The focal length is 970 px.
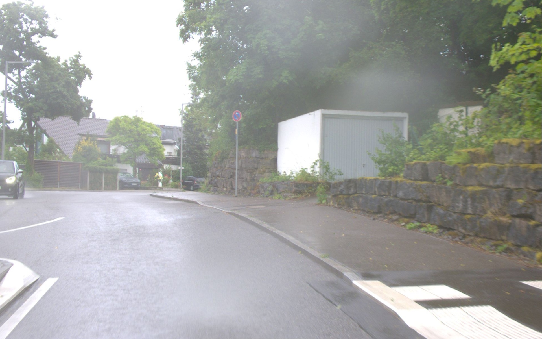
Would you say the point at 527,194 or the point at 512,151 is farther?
the point at 512,151

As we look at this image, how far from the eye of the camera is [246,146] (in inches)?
1545

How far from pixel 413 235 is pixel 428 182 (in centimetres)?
267

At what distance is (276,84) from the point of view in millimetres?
41477

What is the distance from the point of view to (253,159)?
37803 millimetres

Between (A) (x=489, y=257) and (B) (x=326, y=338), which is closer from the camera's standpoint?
(B) (x=326, y=338)

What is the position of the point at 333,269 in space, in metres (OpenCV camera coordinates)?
(0.79, 1.25, 11.88)

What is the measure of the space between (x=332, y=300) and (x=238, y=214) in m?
12.2

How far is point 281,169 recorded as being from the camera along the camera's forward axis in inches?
1405

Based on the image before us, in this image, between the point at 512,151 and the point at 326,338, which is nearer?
the point at 326,338

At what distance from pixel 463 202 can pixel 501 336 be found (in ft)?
26.8

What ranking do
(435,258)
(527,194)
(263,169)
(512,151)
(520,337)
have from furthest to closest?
(263,169), (512,151), (527,194), (435,258), (520,337)

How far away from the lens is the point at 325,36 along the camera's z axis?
119 feet

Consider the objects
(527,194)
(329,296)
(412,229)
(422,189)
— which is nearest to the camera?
(329,296)

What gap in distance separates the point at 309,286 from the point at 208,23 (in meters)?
27.6

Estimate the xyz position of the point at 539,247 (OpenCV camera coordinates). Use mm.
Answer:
(3441, 1030, 12298)

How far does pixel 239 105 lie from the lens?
40.5m

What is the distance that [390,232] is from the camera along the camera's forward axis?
15.9m

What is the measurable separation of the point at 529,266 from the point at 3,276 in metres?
5.88

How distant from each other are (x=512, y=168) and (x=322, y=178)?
15.7 meters

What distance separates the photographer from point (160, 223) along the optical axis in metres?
18.9

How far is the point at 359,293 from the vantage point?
32.4 ft

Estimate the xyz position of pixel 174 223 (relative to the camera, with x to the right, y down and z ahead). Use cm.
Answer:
(-186, 111, 1887)
